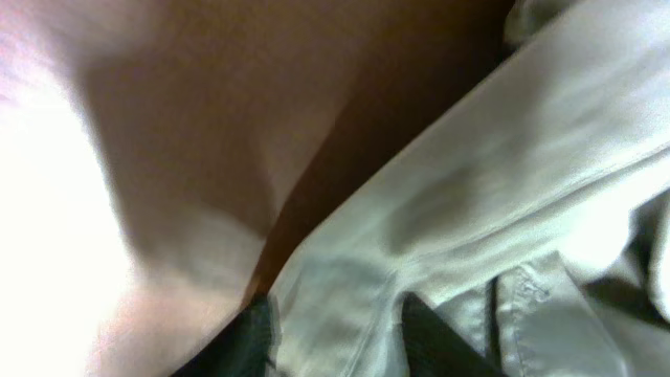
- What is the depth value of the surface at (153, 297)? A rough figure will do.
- approximately 105 mm
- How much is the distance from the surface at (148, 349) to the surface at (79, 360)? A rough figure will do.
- approximately 19 mm
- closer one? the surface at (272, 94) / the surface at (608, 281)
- the surface at (272, 94)
